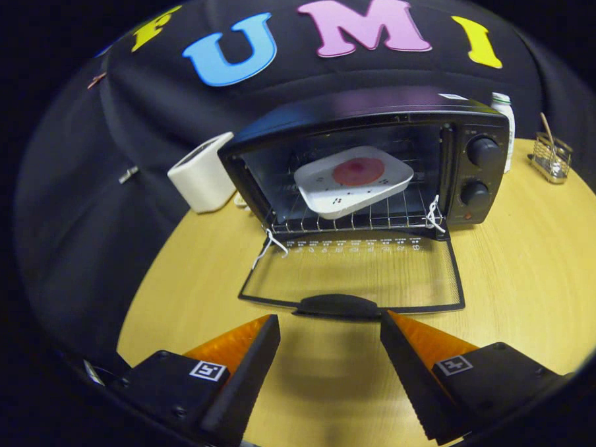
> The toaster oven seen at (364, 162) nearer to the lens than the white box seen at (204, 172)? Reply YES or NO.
YES
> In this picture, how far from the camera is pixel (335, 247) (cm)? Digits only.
31.6
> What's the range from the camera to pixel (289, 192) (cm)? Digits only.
36.7
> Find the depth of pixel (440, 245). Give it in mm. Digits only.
252
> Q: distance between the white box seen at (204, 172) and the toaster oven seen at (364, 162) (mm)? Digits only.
347
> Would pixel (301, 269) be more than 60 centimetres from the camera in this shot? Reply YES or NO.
NO
